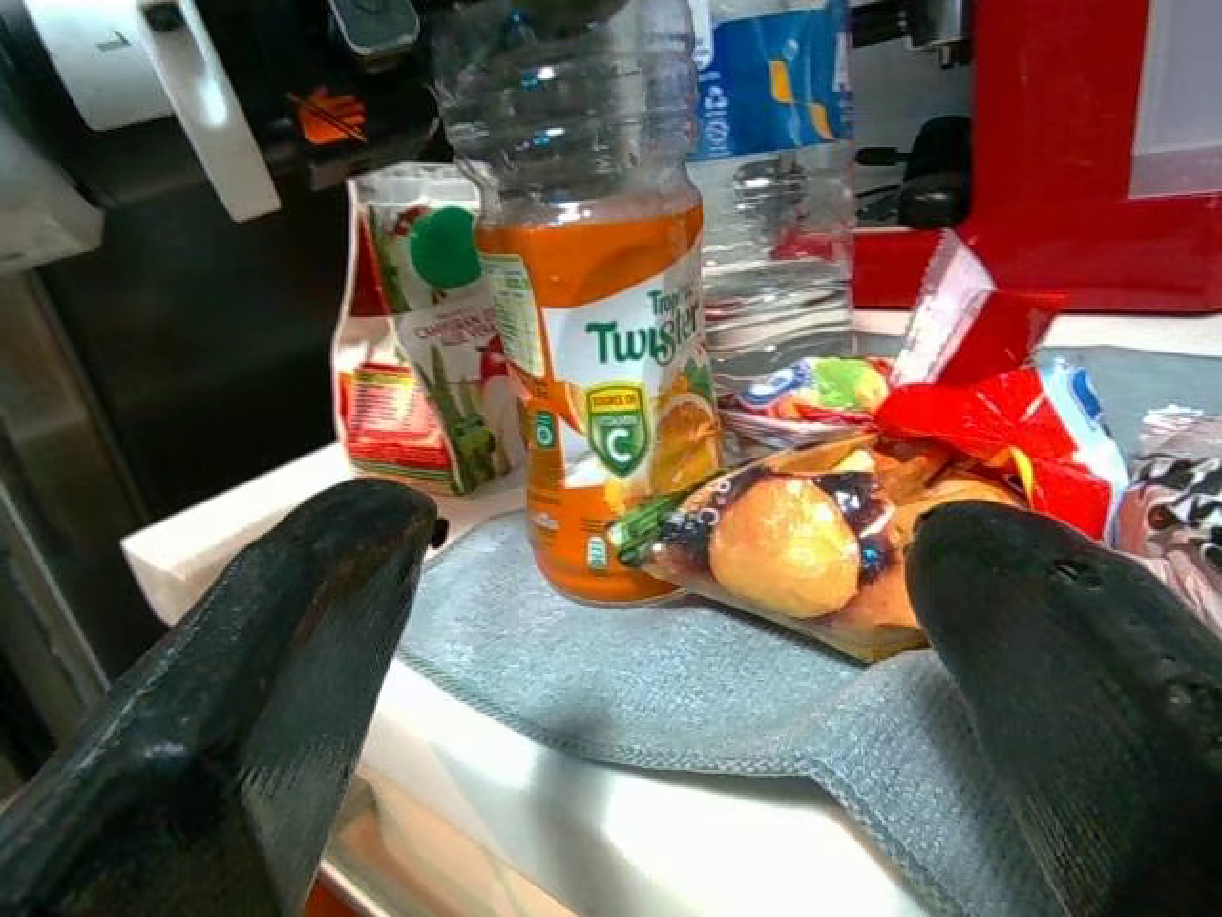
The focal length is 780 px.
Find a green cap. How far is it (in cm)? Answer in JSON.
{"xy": [443, 234], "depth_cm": 26.4}
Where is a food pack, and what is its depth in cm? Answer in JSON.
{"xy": [426, 405], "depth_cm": 27.3}
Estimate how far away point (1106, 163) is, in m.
0.338
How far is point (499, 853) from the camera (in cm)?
16.9
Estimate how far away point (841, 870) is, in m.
0.120
